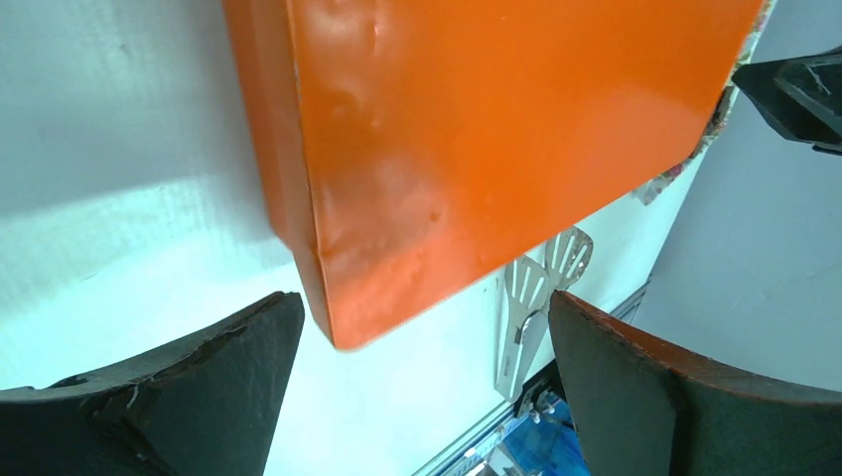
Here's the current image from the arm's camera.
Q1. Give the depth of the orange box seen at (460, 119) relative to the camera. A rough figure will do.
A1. 149 mm

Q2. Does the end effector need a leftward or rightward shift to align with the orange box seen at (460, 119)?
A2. Right

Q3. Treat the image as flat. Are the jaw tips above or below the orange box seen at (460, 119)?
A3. Below

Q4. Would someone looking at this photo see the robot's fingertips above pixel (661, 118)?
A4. No

